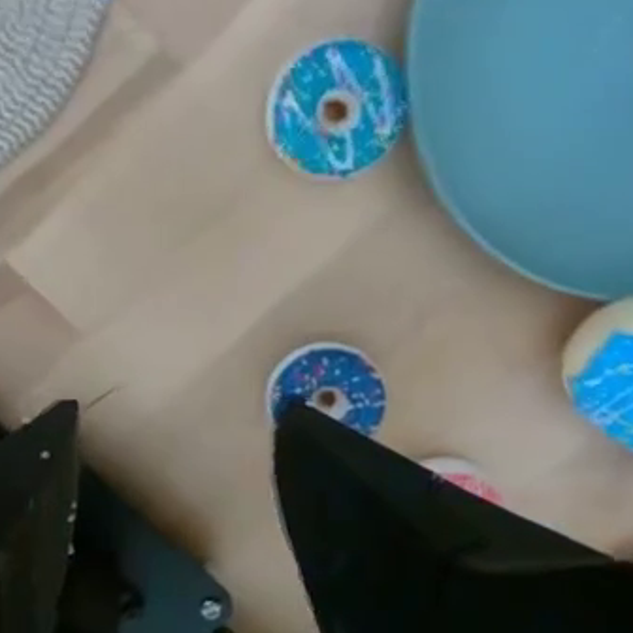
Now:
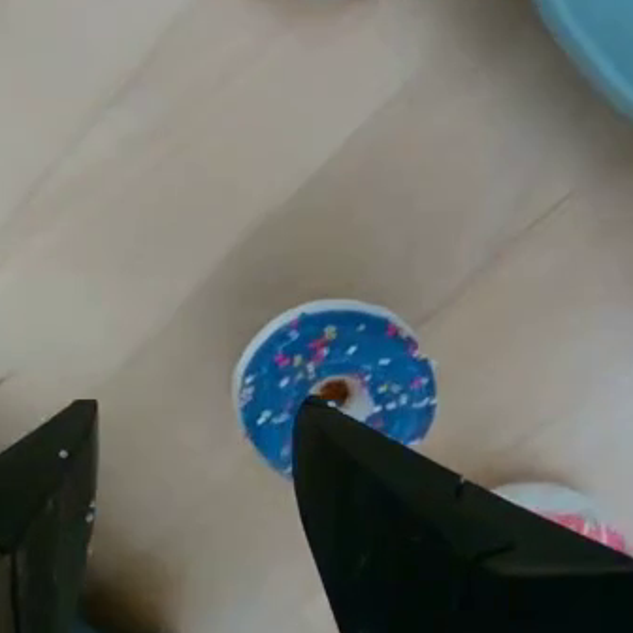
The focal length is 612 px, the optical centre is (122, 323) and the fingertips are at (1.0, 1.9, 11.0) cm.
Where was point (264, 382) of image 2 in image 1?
[287, 389]
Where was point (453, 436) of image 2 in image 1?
[396, 425]
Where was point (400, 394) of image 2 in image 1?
[365, 399]
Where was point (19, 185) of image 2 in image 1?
[139, 267]
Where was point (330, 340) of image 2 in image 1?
[325, 365]
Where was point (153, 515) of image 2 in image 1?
[206, 478]
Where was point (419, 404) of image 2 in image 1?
[376, 404]
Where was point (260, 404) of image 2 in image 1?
[284, 403]
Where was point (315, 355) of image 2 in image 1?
[317, 374]
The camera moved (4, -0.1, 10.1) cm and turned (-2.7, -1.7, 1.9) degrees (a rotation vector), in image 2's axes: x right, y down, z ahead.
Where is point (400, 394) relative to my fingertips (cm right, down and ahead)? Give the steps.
Match in image 1: (365, 399)
Lens distortion: small
Corrected for the turn = (365, 399) rotated by (2.7, 1.7, -1.9) degrees = (387, 362)
Parallax in y = 362 - 394 = -32 px
Pixels from centre = 362 - 323 = 39 px
Depth = (focal length * move down - pixels from centre * move ahead) / parallax = (612 * (-0.1) - 39 * 10.1) / (-32) = (-61.2 - 393.9) / (-32) = -455.1 / (-32) = 14.2 cm
Right of the camera = (x - centre x) * depth / focal length = (400 - 122) * 14.2 / 612 = 6.5 cm
Down from the camera = (y - centre y) * depth / focal length = (394 - 323) * 14.2 / 612 = 1.6 cm
Offset = (right, down, depth) - fingertips = (6.5, 1.6, 14.2) - (1.0, 1.9, 11.0) = (5.5, -0.3, 3.2) cm
Is that point where the fingertips would close? no
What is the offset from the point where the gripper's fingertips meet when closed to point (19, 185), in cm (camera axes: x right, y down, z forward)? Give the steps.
Match in image 1: (139, 267)
Lens distortion: small
Corrected for the turn = (139, 267) rotated by (2.7, 1.7, -1.9) degrees = (155, 237)
Parallax in x = 155 - 19 = 136 px
Pixels from centre = 155 - 122 = 33 px
Depth = (focal length * move right - pixels from centre * move ahead) / parallax = (612 * 4 - 33 * 10.1) / 136 = (2448 - 333.3) / 136 = 2114.7 / 136 = 15.5 cm
Right of the camera = (x - centre x) * depth / focal length = (19 - 122) * 15.5 / 612 = -2.6 cm
Down from the camera = (y - centre y) * depth / focal length = (185 - 323) * 15.5 / 612 = -3.5 cm
Offset = (right, down, depth) - fingertips = (-2.6, -3.5, 15.5) - (1.0, 1.9, 11.0) = (-3.6, -5.4, 4.5) cm
Is that point where the fingertips would close? no
